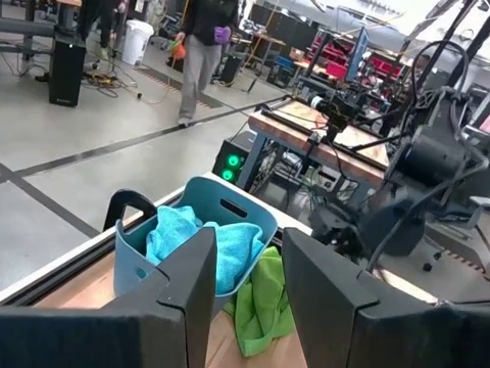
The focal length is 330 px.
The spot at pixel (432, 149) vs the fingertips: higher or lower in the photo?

In the photo, the spot at pixel (432, 149) appears higher than the fingertips.

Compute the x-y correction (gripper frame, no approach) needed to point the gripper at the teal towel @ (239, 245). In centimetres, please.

Aligning the claw with the teal towel @ (239, 245) in the gripper frame takes 1.6 cm to the right and 21.8 cm down.

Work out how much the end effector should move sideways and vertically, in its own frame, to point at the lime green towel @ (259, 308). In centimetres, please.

The gripper should go 4.5 cm to the right and 29.0 cm down.

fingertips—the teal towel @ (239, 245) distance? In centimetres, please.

Around 43.5 cm to the teal towel @ (239, 245).

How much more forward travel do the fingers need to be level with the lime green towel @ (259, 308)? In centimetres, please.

That'd be 31.5 cm.

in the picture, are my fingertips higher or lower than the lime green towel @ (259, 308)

In the picture, the fingertips appear higher than the lime green towel @ (259, 308).

